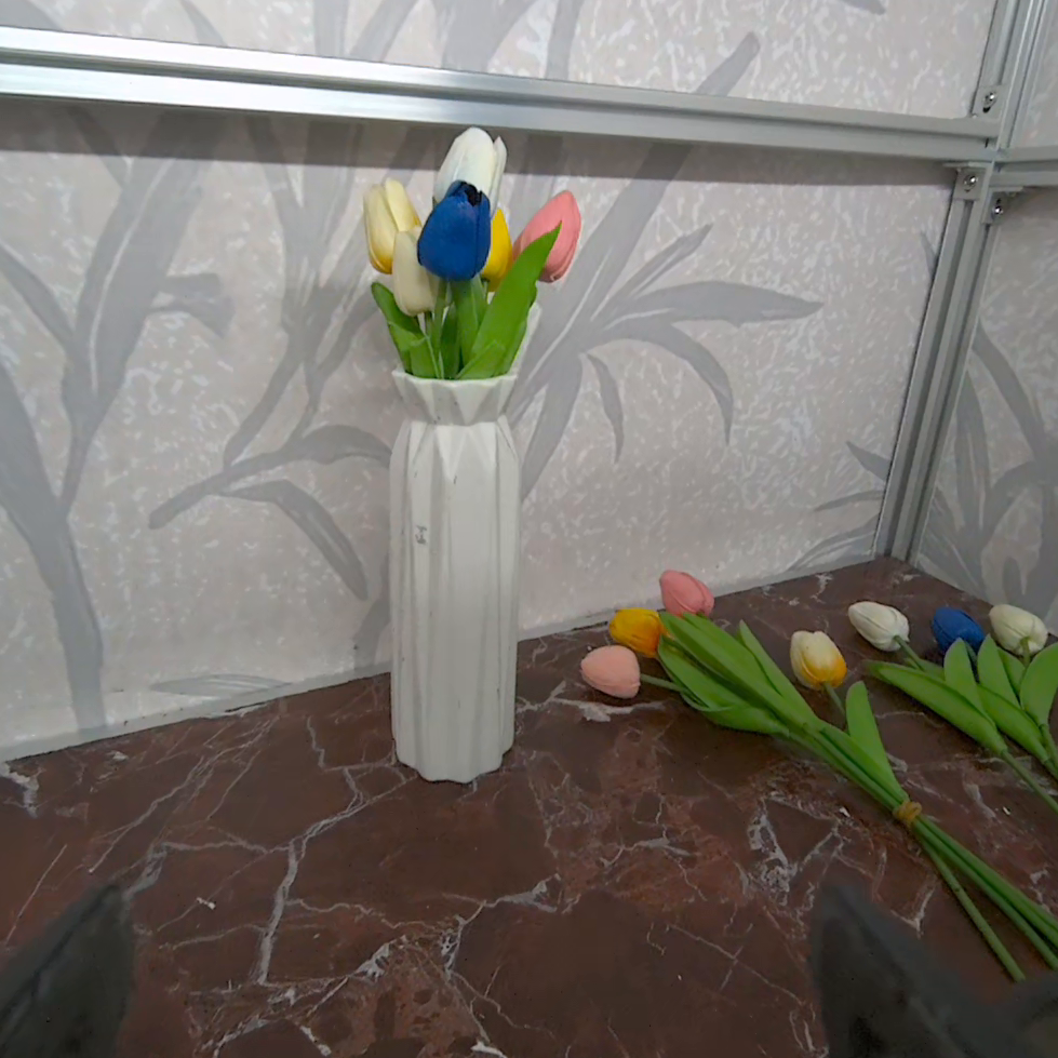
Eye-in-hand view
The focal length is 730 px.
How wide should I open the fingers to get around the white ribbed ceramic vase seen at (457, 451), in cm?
About 7.6 centimeters, judging by the image.
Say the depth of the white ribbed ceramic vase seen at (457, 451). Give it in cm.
Around 39.8 centimeters.
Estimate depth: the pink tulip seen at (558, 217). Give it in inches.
I'd estimate 15.7 inches.
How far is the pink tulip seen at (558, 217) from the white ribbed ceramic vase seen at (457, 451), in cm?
13.2 centimeters
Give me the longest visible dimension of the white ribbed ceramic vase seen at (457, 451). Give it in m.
Roughly 0.237 meters at its longest.
